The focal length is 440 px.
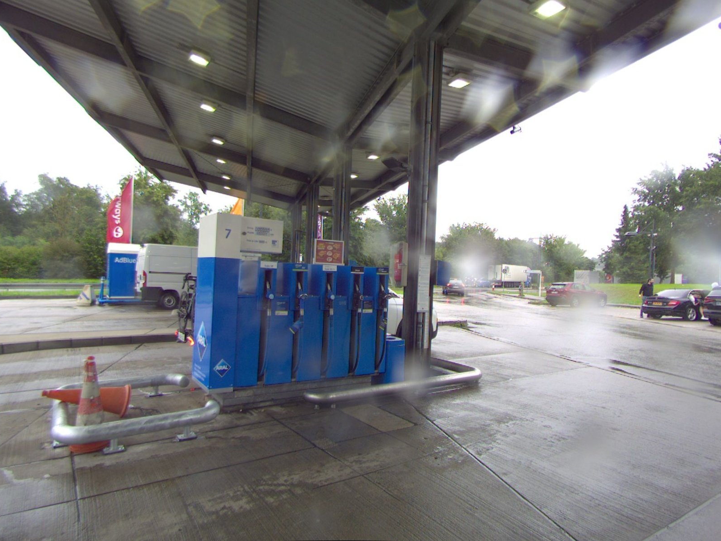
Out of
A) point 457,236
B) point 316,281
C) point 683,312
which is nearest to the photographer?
point 316,281

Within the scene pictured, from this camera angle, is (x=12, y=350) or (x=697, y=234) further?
(x=697, y=234)

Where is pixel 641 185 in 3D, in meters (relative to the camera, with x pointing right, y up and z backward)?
(33.43, 9.78, -54.26)

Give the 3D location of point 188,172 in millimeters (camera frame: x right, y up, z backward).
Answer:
(-7986, 4352, -20348)

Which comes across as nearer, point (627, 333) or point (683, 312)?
point (627, 333)

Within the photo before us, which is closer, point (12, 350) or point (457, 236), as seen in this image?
point (12, 350)

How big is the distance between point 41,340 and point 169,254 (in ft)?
31.2

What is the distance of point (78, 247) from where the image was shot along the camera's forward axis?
1486 inches

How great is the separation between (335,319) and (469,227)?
242 feet

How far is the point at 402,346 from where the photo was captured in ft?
21.2

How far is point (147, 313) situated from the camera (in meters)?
14.2

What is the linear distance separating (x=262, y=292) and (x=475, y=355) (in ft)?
15.7

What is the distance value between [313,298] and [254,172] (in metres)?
15.5

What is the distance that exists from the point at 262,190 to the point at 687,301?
799 inches

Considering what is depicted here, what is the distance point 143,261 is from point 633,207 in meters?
53.3

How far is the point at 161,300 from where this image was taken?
1680 centimetres

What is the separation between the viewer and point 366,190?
23282mm

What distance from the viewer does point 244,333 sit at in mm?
4739

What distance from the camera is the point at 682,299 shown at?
20283 mm

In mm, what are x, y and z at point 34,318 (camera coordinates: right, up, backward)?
(-9123, -1278, -12047)

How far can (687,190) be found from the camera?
46.0 m

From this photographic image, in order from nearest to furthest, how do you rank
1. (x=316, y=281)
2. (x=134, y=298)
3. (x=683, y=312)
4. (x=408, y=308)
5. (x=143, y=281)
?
(x=316, y=281)
(x=408, y=308)
(x=143, y=281)
(x=134, y=298)
(x=683, y=312)

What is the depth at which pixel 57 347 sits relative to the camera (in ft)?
25.0
